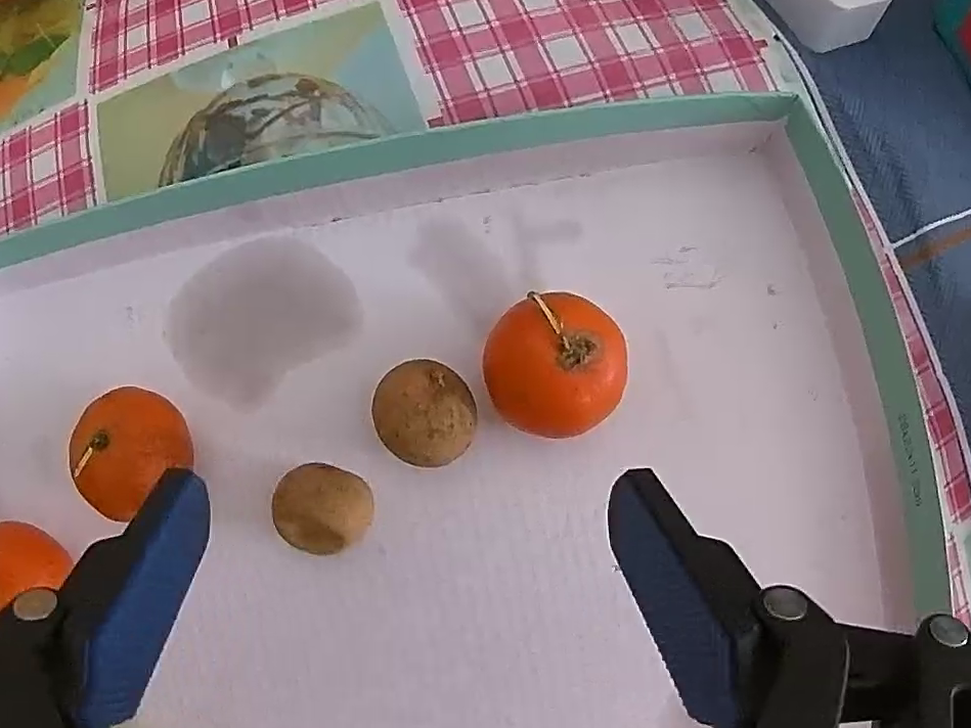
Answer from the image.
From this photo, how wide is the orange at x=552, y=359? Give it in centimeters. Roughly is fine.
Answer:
Roughly 4 centimeters.
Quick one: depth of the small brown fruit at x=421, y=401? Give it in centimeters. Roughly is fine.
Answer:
I'd say 15 centimeters.
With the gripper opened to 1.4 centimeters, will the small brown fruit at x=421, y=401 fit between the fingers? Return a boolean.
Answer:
false
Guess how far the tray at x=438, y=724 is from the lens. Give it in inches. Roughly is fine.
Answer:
Estimated at 6 inches.
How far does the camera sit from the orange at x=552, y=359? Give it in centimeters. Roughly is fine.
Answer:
The depth is 14 centimeters.
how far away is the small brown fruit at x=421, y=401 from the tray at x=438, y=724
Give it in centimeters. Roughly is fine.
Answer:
approx 9 centimeters
